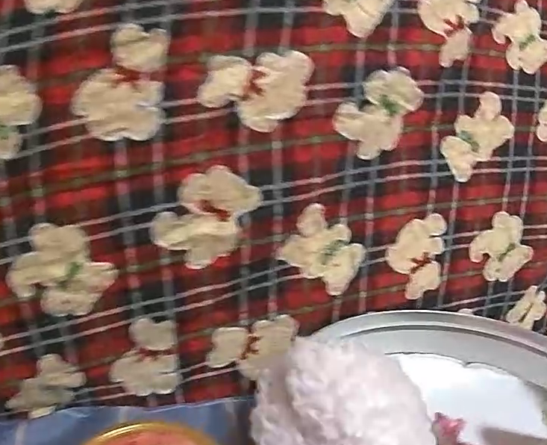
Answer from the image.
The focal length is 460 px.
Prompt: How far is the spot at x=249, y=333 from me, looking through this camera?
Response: approx. 36.8 centimeters

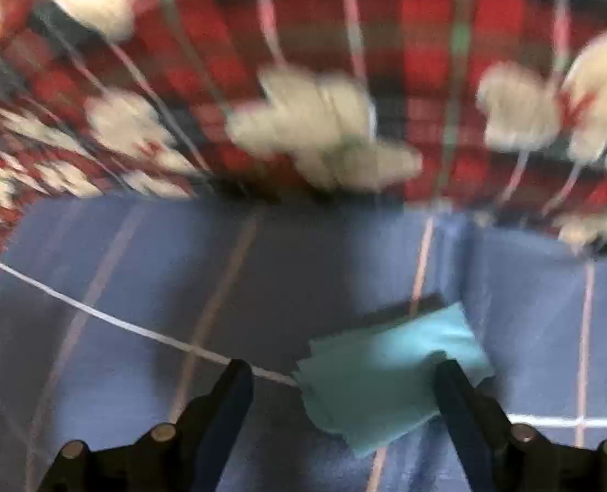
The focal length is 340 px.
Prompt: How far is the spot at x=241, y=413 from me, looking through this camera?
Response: approx. 9.4 centimeters

